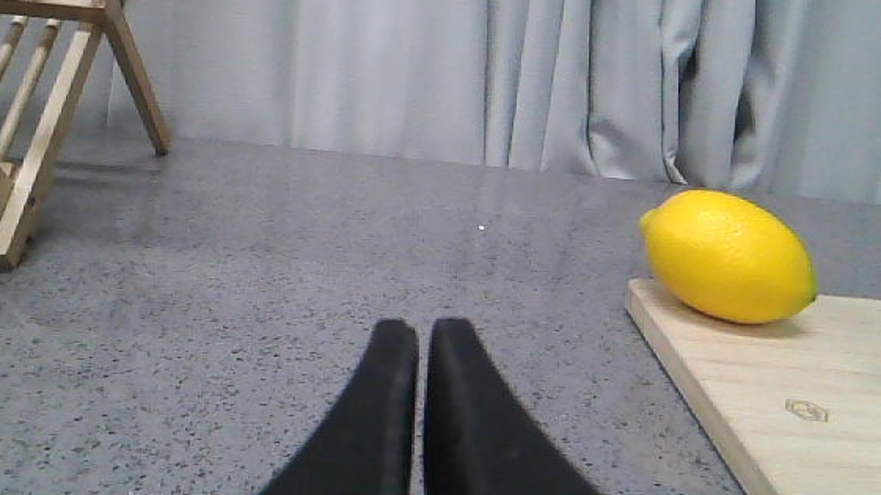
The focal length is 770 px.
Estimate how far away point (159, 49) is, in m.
0.743
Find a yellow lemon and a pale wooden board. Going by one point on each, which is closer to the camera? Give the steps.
Yellow lemon: pixel (726, 256), depth ≈ 38.8 cm
Pale wooden board: pixel (837, 484), depth ≈ 28.3 cm
Comparison: 28.3 < 38.8
Closer: pale wooden board
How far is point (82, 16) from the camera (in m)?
0.513
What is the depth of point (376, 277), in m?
0.473
